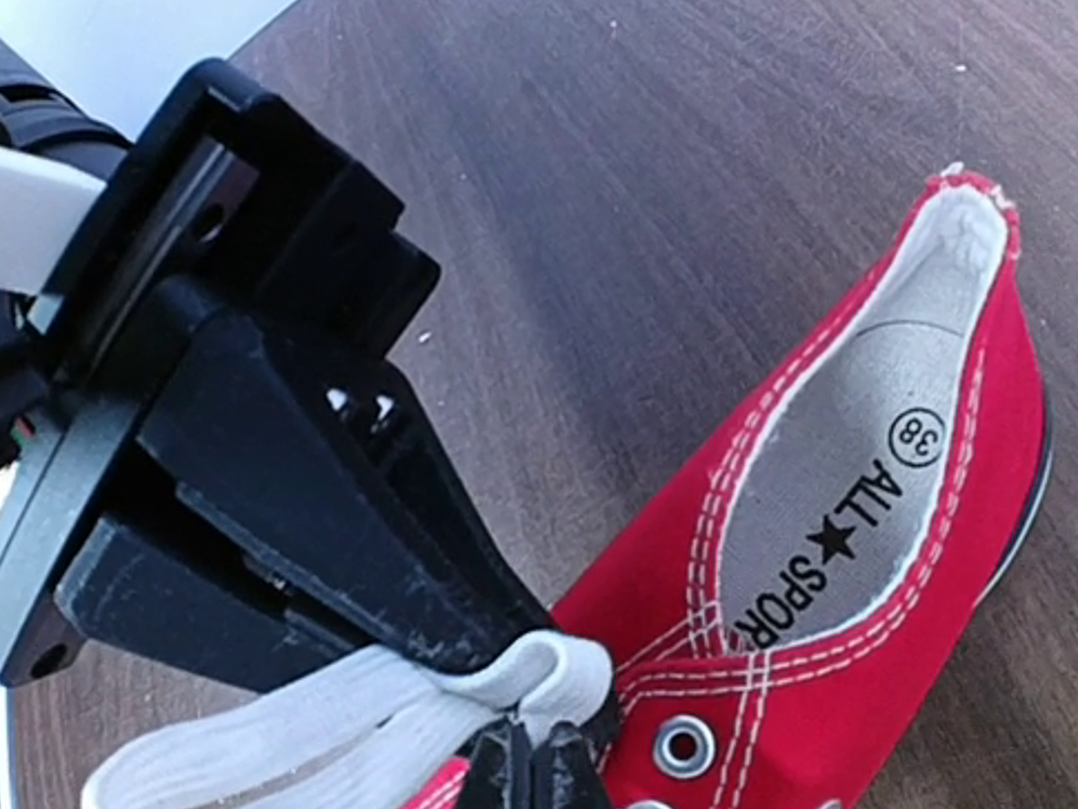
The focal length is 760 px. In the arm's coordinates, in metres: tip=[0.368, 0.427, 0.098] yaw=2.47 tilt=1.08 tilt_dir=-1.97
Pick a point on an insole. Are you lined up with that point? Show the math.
Insole: at (832, 510)
Going straight down, the gripper lands at: (693, 766)
Offset right in the picture ≈ 0.043 m
Offset up in the picture ≈ 0.038 m
Picture right, in the arm's axes = (cos(yaw), sin(yaw)) = (cos(2.47), sin(2.47)) = (-0.783, 0.622)
Picture up, in the arm's axes = (-sin(yaw), cos(yaw)) = (-0.622, -0.783)
Move = offset right · picture right + offset up · picture up = 0.043 · (-0.783, 0.622) + 0.038 · (-0.622, -0.783) = (-0.057, -0.003) m
Target = tip + move = (0.368, 0.427) + (-0.057, -0.003) = (0.311, 0.424) m
Distance to move = √((-0.057)² + (-0.003)²) = 0.057 m
Lined up (within 0.02 m)? 0.057 ≥ 0.02, so no
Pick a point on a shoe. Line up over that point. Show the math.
Shoe: at (779, 610)
Going straight down, the gripper lands at: (693, 766)
Offset right in the picture ≈ 0.031 m
Offset up in the picture ≈ 0.022 m
Picture right, in the arm's axes = (cos(yaw), sin(yaw)) = (cos(2.47), sin(2.47)) = (-0.783, 0.622)
Picture up, in the arm's axes = (-sin(yaw), cos(yaw)) = (-0.622, -0.783)
Move = offset right · picture right + offset up · picture up = 0.031 · (-0.783, 0.622) + 0.022 · (-0.622, -0.783) = (-0.038, 0.002) m
Target = tip + move = (0.368, 0.427) + (-0.038, 0.002) = (0.330, 0.429) m
Distance to move = √((-0.038)² + 0.002²) = 0.038 m
Already lined up (within 0.02 m)? 0.038 ≥ 0.02, so no
